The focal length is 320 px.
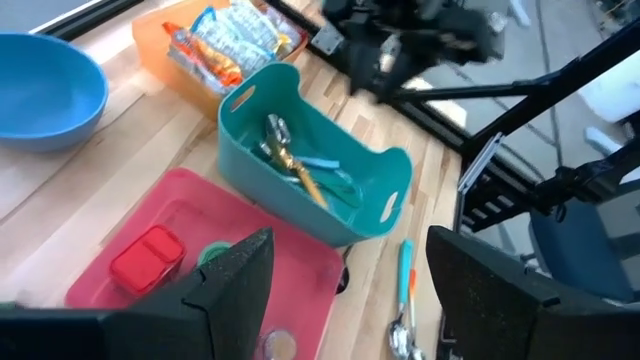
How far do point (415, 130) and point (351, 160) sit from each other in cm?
26.5

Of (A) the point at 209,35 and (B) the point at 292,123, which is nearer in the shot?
(A) the point at 209,35

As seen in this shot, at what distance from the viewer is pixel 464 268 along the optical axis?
0.272ft

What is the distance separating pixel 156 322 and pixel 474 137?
817 mm

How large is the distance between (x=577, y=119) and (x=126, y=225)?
4.472 meters

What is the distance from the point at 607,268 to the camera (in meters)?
1.459

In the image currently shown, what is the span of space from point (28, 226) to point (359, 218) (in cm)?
43.0

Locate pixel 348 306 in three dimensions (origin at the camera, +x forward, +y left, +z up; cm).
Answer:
(47.9, -3.8, -18.3)

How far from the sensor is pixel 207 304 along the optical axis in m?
0.059

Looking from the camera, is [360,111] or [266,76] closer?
[266,76]

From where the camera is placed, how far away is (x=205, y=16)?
19.62 inches

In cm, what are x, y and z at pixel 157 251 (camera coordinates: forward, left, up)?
(32.7, 16.8, -6.9)

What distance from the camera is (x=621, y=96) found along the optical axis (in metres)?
3.676

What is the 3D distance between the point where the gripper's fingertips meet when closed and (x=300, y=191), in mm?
283

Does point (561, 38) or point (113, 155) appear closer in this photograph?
point (113, 155)

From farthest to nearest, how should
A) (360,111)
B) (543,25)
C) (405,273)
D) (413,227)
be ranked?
(543,25), (360,111), (413,227), (405,273)

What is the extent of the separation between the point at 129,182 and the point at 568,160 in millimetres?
3615

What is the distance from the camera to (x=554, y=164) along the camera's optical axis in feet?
9.313

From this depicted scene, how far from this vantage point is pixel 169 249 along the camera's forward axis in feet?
1.091

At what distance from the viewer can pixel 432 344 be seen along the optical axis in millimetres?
511

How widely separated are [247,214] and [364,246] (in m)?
0.212

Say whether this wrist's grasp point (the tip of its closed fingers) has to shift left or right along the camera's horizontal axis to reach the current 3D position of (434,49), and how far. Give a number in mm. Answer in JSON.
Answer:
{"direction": "right", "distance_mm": 97}

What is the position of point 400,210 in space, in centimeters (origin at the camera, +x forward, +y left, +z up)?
(45.1, -10.8, -3.8)

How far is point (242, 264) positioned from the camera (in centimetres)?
7.6

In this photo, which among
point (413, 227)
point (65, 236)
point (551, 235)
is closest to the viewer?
point (65, 236)

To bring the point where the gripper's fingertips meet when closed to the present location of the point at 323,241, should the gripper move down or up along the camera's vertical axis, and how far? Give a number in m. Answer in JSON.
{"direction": "down", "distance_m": 0.065}

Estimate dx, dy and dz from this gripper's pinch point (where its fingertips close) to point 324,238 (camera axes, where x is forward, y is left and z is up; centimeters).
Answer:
(34.5, 0.8, -5.8)
